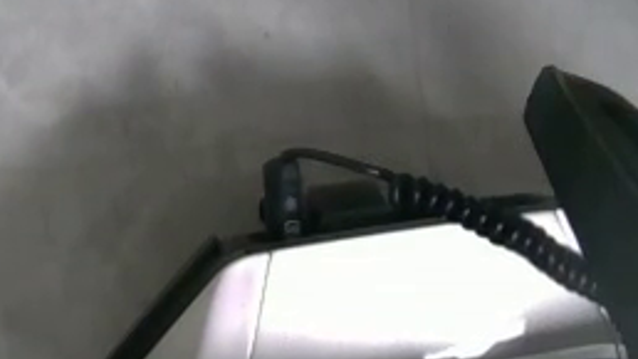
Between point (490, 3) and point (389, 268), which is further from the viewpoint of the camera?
point (490, 3)

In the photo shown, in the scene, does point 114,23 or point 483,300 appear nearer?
point 483,300

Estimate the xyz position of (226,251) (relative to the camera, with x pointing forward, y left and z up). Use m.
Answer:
(0.500, 0.059, -0.044)

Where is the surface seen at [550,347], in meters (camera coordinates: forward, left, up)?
(0.535, -0.139, -0.103)

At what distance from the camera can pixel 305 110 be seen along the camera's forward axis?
0.737 meters

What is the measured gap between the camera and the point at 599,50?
2.582 feet

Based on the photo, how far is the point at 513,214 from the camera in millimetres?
504

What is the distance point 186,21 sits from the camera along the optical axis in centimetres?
70.5

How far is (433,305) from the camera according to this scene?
0.513 meters

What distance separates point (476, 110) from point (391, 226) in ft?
0.985

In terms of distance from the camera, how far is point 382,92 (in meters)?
0.750

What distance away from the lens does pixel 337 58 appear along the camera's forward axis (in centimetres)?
73.8

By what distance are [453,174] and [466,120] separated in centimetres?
5.1

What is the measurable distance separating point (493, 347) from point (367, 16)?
336 millimetres

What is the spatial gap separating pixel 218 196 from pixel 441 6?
26.7 cm

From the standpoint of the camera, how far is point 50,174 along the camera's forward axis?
2.279 feet

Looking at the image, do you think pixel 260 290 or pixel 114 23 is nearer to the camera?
pixel 260 290

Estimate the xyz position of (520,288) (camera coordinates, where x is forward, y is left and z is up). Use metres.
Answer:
(0.519, -0.118, -0.065)

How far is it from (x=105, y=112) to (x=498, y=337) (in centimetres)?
38.0

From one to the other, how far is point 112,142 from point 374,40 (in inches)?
10.05

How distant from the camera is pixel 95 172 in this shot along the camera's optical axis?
0.703 meters
